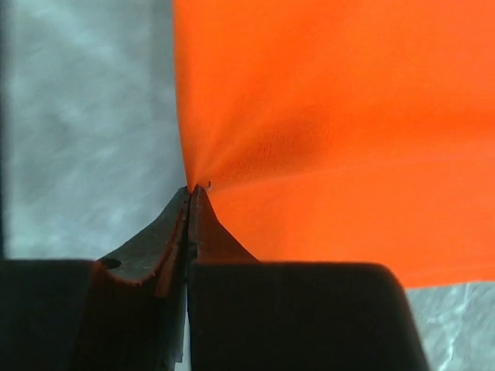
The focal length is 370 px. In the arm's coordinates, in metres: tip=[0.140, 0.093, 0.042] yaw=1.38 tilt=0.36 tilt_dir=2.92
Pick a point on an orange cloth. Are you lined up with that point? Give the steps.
Orange cloth: pixel (334, 49)
Going straight down, the gripper lands at: (193, 157)
Offset right in the image ≈ 0.062 m
Offset up in the image ≈ 0.050 m
Image right, in the arm's axes = (cos(yaw), sin(yaw)) = (cos(1.38), sin(1.38)) = (0.190, 0.982)
Image up, in the arm's axes = (-sin(yaw), cos(yaw)) = (-0.982, 0.190)
Move = offset right · image right + offset up · image up = 0.062 · (0.190, 0.982) + 0.050 · (-0.982, 0.190) = (-0.037, 0.070) m
Target = tip + move = (0.140, 0.093) + (-0.037, 0.070) = (0.103, 0.163) m
Length of the move = √((-0.037)² + 0.070²) = 0.079 m
Lined up (within 0.02 m)? 0.079 ≥ 0.02, so no
